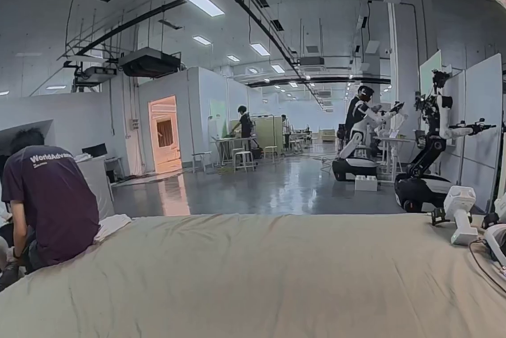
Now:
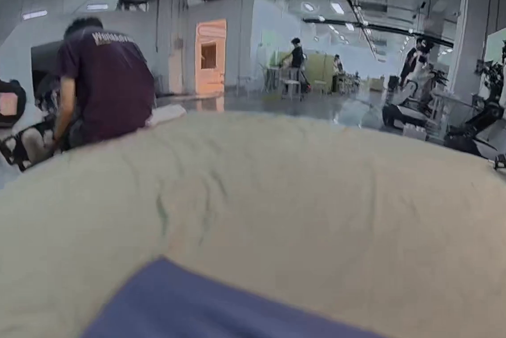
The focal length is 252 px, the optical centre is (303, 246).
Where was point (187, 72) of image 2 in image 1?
[145, 152]
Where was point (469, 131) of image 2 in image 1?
[416, 171]
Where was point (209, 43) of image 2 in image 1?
[163, 119]
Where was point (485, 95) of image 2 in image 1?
[425, 130]
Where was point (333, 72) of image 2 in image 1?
[284, 133]
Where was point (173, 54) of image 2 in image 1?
[129, 135]
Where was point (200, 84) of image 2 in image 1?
[159, 164]
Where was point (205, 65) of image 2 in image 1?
[162, 142]
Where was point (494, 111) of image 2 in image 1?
[437, 144]
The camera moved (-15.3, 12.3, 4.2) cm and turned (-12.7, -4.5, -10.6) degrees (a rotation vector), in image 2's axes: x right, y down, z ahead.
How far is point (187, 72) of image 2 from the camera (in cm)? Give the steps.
In image 1: (145, 152)
Lens distortion: too large to triangulate
Depth by eye ≈ 567.8 cm
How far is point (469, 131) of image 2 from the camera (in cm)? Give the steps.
In image 1: (416, 171)
Lens distortion: too large to triangulate
Depth by eye ≈ 205.5 cm
